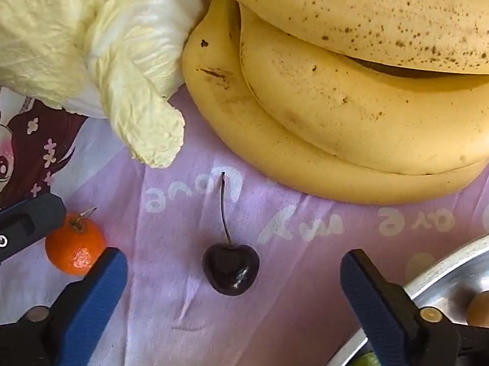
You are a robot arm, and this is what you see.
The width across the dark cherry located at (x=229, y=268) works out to 3cm.
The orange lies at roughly 15cm from the camera.
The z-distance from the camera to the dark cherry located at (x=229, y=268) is 14cm.
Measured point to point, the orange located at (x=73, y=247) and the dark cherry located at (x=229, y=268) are 9cm apart.
